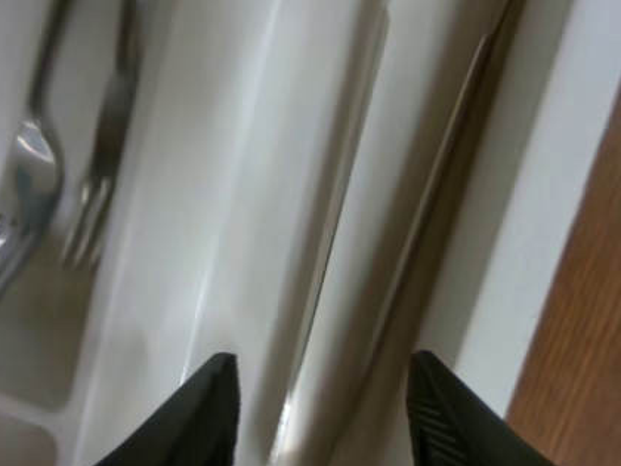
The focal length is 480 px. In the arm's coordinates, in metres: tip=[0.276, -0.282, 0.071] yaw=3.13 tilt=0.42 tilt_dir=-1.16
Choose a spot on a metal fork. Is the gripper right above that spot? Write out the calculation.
Metal fork: at (15, 230)
Where the gripper would land: (361, 290)
Offset right in the picture ≈ -0.136 m
Offset up in the picture ≈ 0.016 m
Picture right, in the arm's axes = (cos(yaw), sin(yaw)) = (cos(3.13), sin(3.13)) = (-1.000, 0.012)
Picture up, in the arm's axes = (-sin(yaw), cos(yaw)) = (-0.012, -1.000)
Move = offset right × picture right + offset up × picture up = -0.136 × (-1.000, 0.012) + 0.016 × (-0.012, -1.000) = (0.136, -0.018) m
New position = tip + move = (0.276, -0.282) + (0.136, -0.018) = (0.412, -0.300) m
Length of the move = √(0.136² + (-0.018)²) = 0.137 m
Lined up (within 0.02 m)? 0.137 ≥ 0.02, so no
